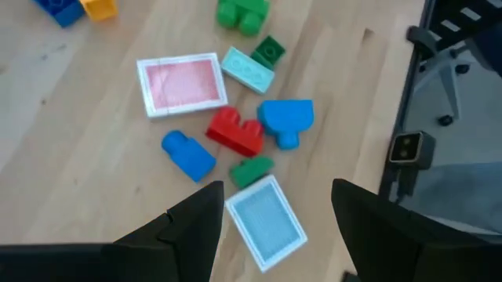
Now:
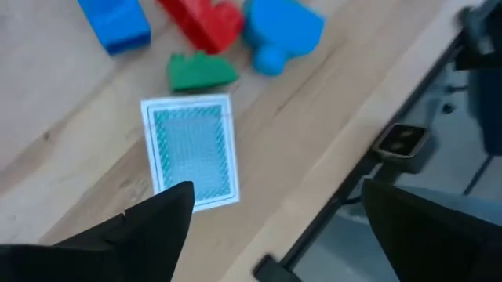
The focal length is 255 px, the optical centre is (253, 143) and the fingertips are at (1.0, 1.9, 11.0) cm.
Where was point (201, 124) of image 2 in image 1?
[263, 200]
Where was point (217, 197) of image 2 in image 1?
[292, 243]
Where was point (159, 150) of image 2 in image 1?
[246, 228]
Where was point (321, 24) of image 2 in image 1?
[310, 105]
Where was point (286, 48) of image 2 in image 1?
[294, 129]
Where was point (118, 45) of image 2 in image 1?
[202, 177]
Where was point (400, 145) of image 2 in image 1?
[406, 152]
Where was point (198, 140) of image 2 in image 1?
[265, 211]
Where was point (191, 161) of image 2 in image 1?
[267, 226]
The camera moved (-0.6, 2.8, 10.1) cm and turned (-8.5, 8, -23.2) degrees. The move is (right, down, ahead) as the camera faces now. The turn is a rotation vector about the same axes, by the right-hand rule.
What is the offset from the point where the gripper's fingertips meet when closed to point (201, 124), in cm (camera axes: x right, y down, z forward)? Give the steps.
Same point in image 1: (263, 200)
Lens distortion: small
Corrected for the turn = (263, 200) rotated by (8.5, -8, 23.2) degrees = (213, 155)
Disparity in y = 155 − 124 = 31 px
Pixels from centre = 155 − 143 = 12 px
Depth = (focal length × move down − pixels from centre × move ahead) ÷ disparity = (255 × 2.8 − 12 × 10.1) ÷ 31 = (714 − 121.2) ÷ 31 = 592.8 ÷ 31 = 19.1 cm
Right of the camera = (x − centre x) × depth ÷ focal length = (201 − 253) × 19.1 ÷ 255 = -3.9 cm
Down from the camera = (y − centre y) × depth ÷ focal length = (124 − 143) × 19.1 ÷ 255 = -1.4 cm
Offset = (right, down, depth) − fingertips = (-3.9, -1.4, 19.1) − (1.0, 1.9, 11.0) = (-4.9, -3.3, 8.1) cm
Between the fingers? no
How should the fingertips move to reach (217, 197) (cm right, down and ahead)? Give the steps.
Same point in image 1: (292, 243)
Lens distortion: small
Corrected for the turn = (292, 243) rotated by (8.5, -8, 23.2) degrees = (223, 202)
Disparity in x = 223 − 217 = 6 px, too small to triangulate
Estimated depth ≈ 20.6 cm
Right of the camera = (x − centre x) × depth ÷ focal length = (217 − 253) × 20.6 ÷ 255 = -2.9 cm
Down from the camera = (y − centre y) × depth ÷ focal length = (197 − 143) × 20.6 ÷ 255 = 4.4 cm
Offset = (right, down, depth) − fingertips = (-2.9, 4.4, 20.6) − (1.0, 1.9, 11.0) = (-3.9, 2.5, 9.6) cm
Between the fingers? no
